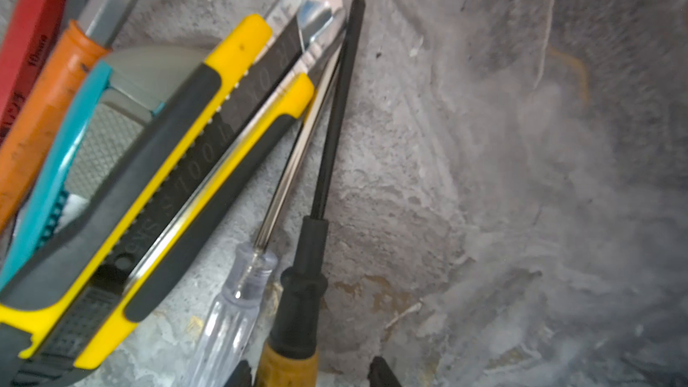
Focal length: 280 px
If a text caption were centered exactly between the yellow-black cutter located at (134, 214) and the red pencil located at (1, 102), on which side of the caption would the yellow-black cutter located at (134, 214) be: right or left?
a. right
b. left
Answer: a
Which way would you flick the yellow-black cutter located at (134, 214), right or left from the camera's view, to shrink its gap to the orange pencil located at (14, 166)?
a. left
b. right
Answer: a
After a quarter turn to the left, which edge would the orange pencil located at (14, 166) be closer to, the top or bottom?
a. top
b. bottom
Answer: b
